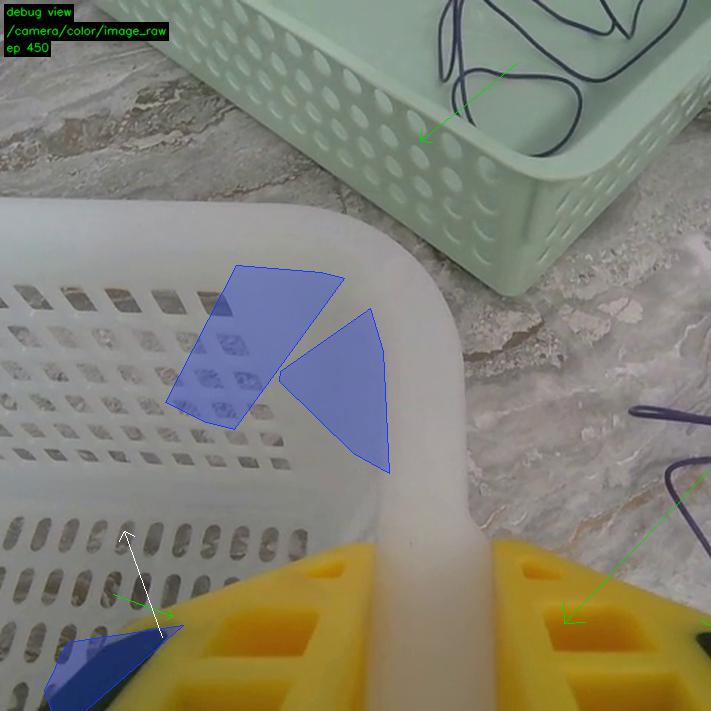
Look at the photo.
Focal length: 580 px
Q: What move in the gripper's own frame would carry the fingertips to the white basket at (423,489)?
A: left by 0.1 centimetres; up by 1.7 centimetres; forward by 0.1 centimetres
